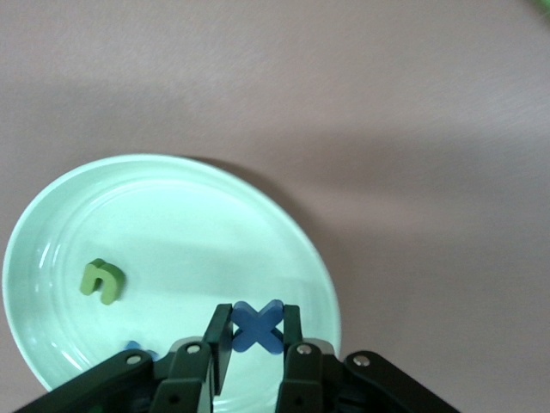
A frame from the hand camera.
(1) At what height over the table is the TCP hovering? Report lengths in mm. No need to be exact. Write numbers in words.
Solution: Forty-six millimetres.
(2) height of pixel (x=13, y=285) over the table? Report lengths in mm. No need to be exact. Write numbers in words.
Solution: Twenty-five millimetres.
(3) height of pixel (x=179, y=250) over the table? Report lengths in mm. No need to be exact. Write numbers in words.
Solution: Zero millimetres.
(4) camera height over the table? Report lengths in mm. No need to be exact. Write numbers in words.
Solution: One hundred eighty-six millimetres.
